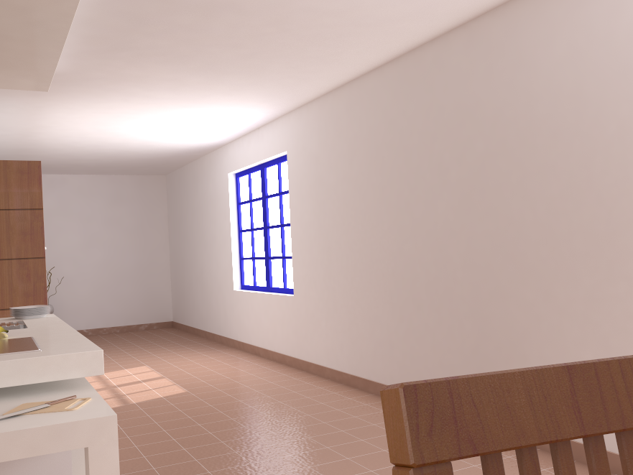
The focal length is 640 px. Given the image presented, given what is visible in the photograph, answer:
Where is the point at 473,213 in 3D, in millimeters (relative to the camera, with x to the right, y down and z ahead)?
(964, -150, 3932)

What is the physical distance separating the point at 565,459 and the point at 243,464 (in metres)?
3.23

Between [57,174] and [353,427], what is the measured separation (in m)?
7.34

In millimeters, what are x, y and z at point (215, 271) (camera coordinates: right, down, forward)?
(-1324, 445, 8368)

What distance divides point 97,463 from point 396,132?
324cm

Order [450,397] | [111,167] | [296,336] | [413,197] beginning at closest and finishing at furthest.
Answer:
[450,397] < [413,197] < [296,336] < [111,167]

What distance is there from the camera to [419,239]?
14.5 feet

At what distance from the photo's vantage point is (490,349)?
151 inches

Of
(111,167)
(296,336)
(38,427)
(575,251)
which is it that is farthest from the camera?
(111,167)

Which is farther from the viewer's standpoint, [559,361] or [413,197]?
[413,197]

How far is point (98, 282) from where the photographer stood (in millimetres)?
9914

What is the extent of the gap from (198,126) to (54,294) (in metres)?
4.54

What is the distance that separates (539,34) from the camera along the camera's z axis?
11.2 ft

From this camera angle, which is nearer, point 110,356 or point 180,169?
point 110,356

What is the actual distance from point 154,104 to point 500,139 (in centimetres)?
318

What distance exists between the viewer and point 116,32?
378cm

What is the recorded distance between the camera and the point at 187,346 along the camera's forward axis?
8.16m

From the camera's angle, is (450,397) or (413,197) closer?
(450,397)

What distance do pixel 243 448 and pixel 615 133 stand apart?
264 cm

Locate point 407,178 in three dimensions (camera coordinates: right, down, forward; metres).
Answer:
(0.65, -0.42, 4.52)

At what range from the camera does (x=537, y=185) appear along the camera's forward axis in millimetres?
3467

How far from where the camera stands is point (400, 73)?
4557 mm

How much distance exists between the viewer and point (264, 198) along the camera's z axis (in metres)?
7.08
